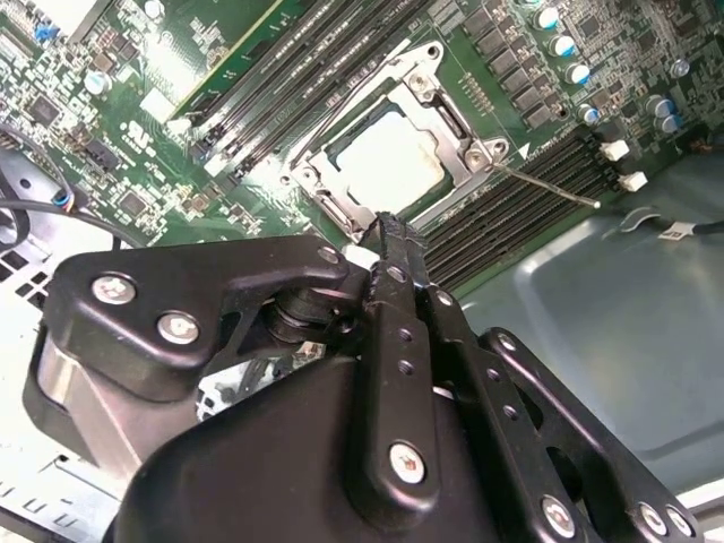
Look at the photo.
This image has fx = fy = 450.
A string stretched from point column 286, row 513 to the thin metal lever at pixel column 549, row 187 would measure 216 mm.
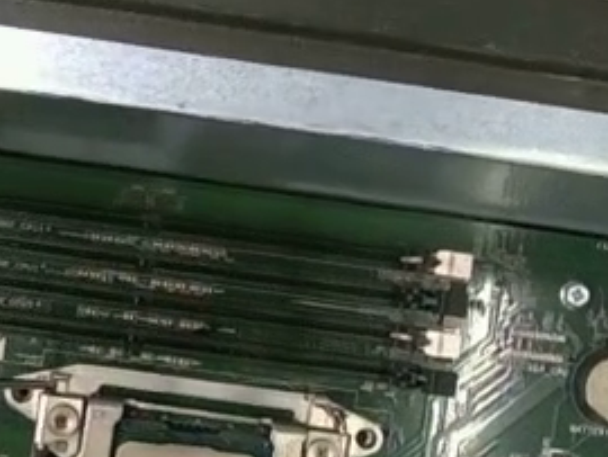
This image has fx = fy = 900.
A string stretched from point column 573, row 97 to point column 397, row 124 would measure 19 mm.
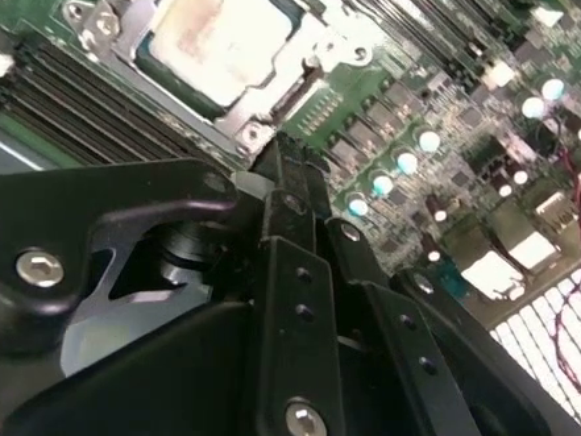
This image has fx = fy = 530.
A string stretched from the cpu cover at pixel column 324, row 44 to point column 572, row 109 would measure 106 mm.
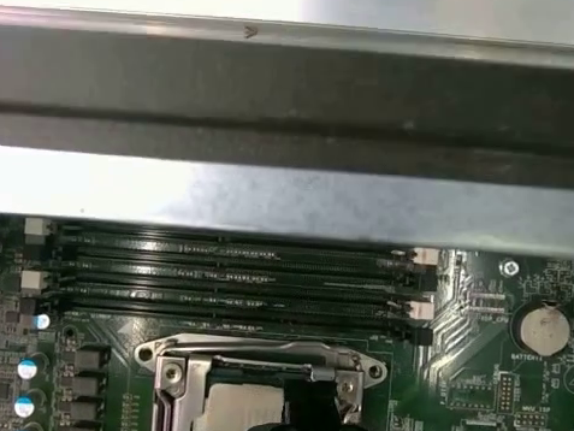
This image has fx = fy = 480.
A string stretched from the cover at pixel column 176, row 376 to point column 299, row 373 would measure 49 mm.
